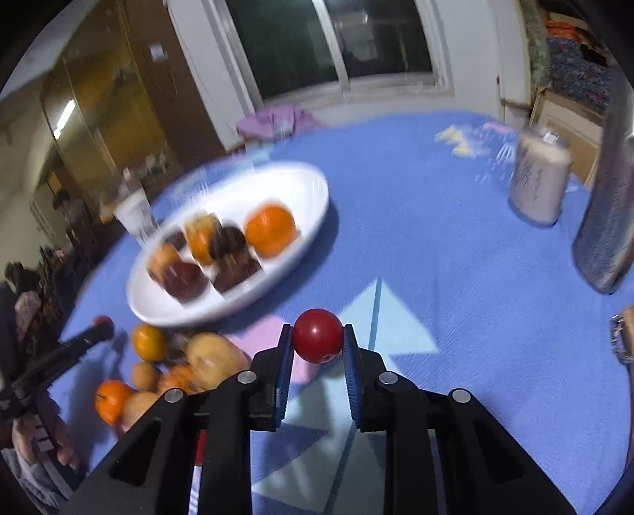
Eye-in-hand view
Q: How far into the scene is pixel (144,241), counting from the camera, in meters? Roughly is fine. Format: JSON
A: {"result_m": 0.36}
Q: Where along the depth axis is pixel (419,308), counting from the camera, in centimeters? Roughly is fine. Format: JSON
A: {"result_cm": 16}
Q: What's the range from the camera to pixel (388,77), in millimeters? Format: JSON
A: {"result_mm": 998}
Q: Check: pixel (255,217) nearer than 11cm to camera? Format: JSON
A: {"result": false}
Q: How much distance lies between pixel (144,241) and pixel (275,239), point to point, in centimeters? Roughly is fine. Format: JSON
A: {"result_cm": 32}
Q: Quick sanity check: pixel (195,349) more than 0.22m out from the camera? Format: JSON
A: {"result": false}
